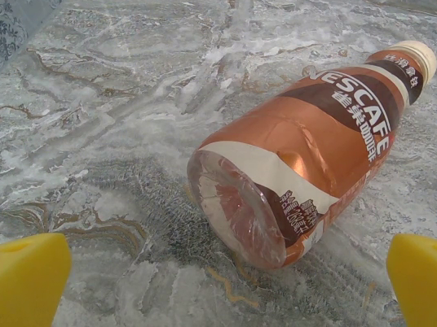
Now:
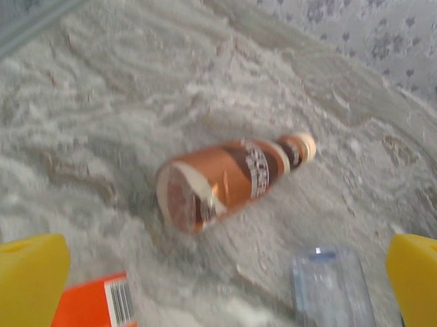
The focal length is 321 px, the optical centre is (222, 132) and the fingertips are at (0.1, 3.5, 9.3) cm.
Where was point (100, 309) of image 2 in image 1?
out of view
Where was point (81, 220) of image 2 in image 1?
[103, 299]
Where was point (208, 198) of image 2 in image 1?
[291, 188]
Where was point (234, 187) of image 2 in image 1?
[333, 152]
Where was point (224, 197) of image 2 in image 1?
[322, 175]
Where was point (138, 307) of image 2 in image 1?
out of view
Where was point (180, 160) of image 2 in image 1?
[215, 141]
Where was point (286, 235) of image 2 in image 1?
out of view
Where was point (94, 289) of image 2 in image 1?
out of view
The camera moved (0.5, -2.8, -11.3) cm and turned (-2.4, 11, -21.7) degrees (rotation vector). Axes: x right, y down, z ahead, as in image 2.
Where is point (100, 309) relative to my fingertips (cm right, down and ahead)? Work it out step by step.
In image 1: out of view, so can't triangulate
Estimated depth ≈ 16.8 cm
Right of the camera ≈ -6.5 cm
Down from the camera ≈ 9.4 cm
From the fingertips = (right, down, depth) − fingertips = (-6.5, 9.4, 16.8) − (0.1, 3.5, 9.3) = (-6.6, 5.9, 7.5) cm
Between the fingers? no
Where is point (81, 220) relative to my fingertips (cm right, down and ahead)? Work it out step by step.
In image 1: (103, 299)
Lens distortion: small
With the camera's turn undone = (103, 299) rotated by (2.4, -11, 21.7) degrees = (-28, 228)
Disparity in x = -28 − 81 = -109 px
Pixels from centre = -28 − 222 = -250 px
Depth = (focal length × move right − pixels from centre × move ahead) ÷ disparity = (321 × 0.5 − (-250) × (-11.3)) ÷ (-109) = (160.5 − 2825) ÷ (-109) = -2664.5 ÷ (-109) = 24.4 cm
Right of the camera = (x − centre x) × depth ÷ focal length = (81 − 222) × 24.4 ÷ 321 = -10.7 cm
Down from the camera = (y − centre y) × depth ÷ focal length = (220 − 132) × 24.4 ÷ 321 = 6.7 cm
From the fingertips = (right, down, depth) − fingertips = (-10.7, 6.7, 24.4) − (0.1, 3.5, 9.3) = (-10.8, 3.2, 15.1) cm
Between the fingers? no
